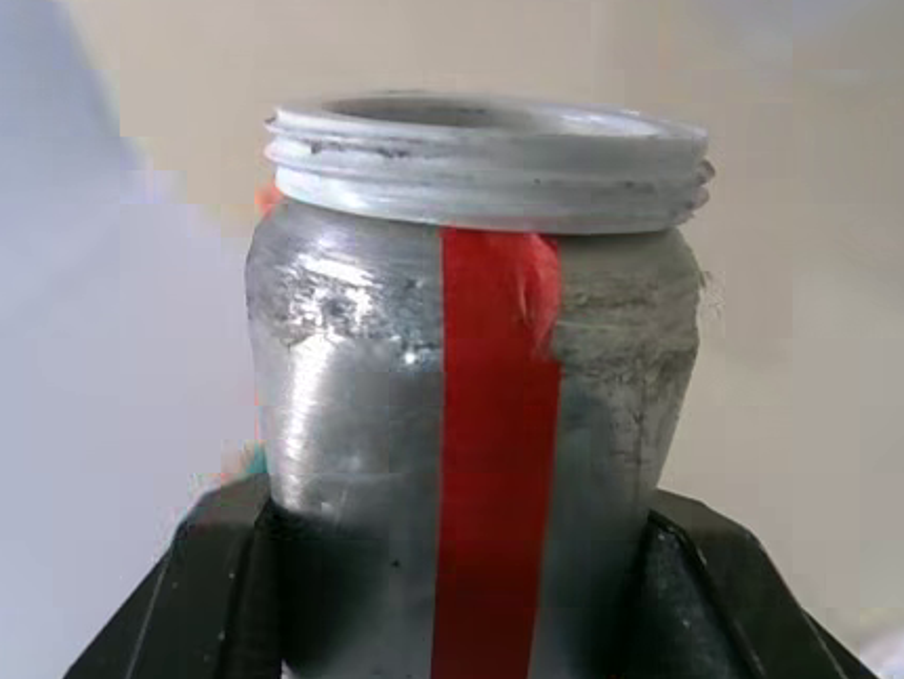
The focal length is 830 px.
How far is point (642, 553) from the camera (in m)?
0.08
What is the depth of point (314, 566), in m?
0.08
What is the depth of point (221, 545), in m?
0.08
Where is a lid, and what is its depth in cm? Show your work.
Pixel: (415, 156)
Edge pixels: (270, 145), (708, 179)
Span in pixels = √((708 − 270)² + (179 − 145)²) = 439 px
Real span ≈ 3.7 cm
Distance = focal length × real span / span in pixels = 830 × 3.7 / 439 = 7.0 cm
